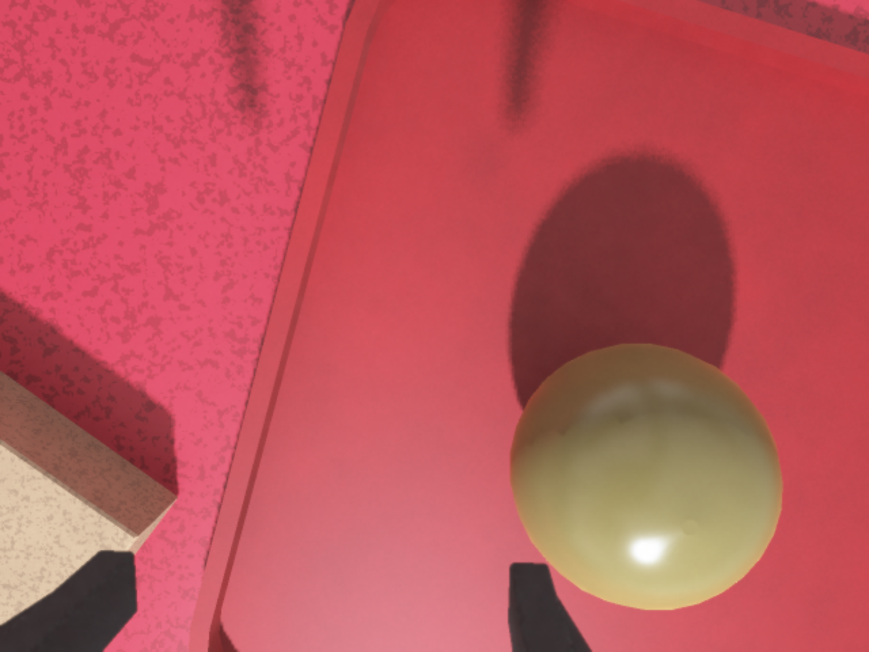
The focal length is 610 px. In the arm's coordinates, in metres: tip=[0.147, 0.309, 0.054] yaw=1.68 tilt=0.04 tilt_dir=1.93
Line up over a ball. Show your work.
Ball: pixel (645, 477)
Where the gripper would land: (371, 433)
Gap right in the image ~ 0.065 m
Gap up in the image ~ 0.011 m (measured in the arm's xy plane; from this camera angle, the point appears below the landing spot)
Image right, in the arm's axes = (cos(yaw), sin(yaw)) = (cos(1.68), sin(1.68)) = (-0.109, 0.994)
Image up, in the arm's axes = (-sin(yaw), cos(yaw)) = (-0.994, -0.109)
Move = gap right * image right + gap up * image up = 0.065 * (-0.109, 0.994) + 0.011 * (-0.994, -0.109) = (-0.018, 0.063) m
Target = tip + move = (0.147, 0.309) + (-0.018, 0.063) = (0.129, 0.372) m
Length of the move = sqrt((-0.018)**2 + 0.063**2) = 0.066 m
Lined up already (within 0.02 m)? 0.066 >= 0.02, so no
